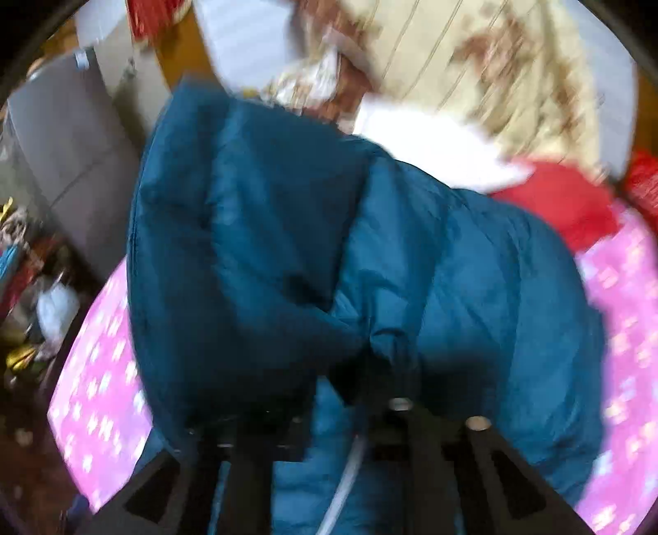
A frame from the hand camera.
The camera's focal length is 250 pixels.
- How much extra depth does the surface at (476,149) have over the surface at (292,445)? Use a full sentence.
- The distance from the camera to the surface at (476,149) minus the distance to the surface at (292,445) comes out to 35.2 cm.
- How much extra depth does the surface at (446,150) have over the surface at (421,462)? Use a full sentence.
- The distance from the camera to the surface at (446,150) minus the distance to the surface at (421,462) comes out to 38.0 cm.
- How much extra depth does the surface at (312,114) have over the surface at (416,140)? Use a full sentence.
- The distance from the camera to the surface at (312,114) minus the distance to the surface at (416,140) comes out to 14.7 cm.
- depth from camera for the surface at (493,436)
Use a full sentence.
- Judging by eye, the surface at (493,436) is 5.4 cm from the camera.
